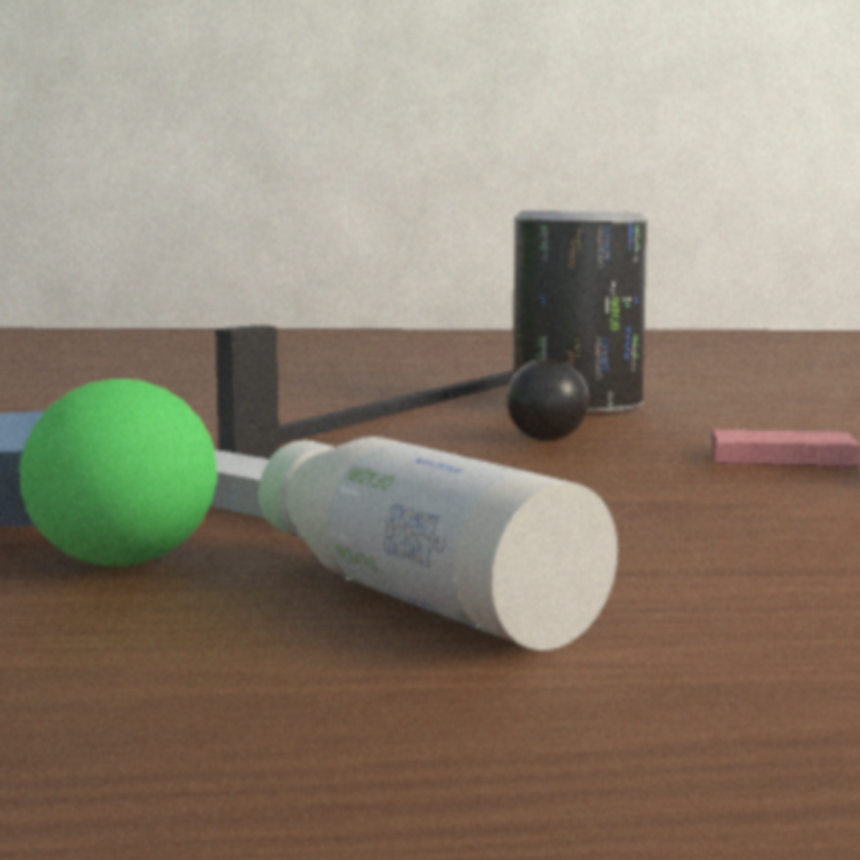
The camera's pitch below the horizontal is 10 degrees.
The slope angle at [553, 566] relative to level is 90 degrees.
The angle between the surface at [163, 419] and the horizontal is 49 degrees.
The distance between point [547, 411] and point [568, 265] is 11 centimeters.
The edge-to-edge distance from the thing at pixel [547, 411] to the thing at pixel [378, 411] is 9 centimeters.
